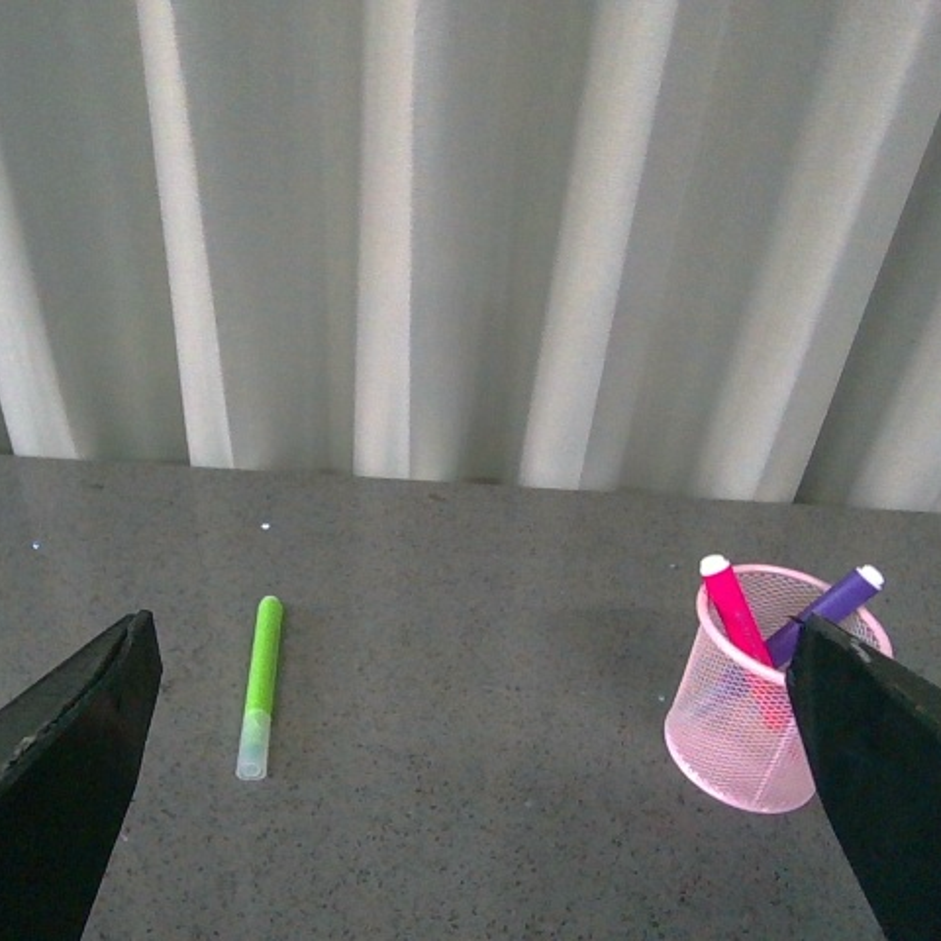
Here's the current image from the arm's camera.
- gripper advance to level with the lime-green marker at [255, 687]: 25 cm
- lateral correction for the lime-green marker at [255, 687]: Left
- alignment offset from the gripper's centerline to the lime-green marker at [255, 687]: Left: 9 cm, down: 26 cm
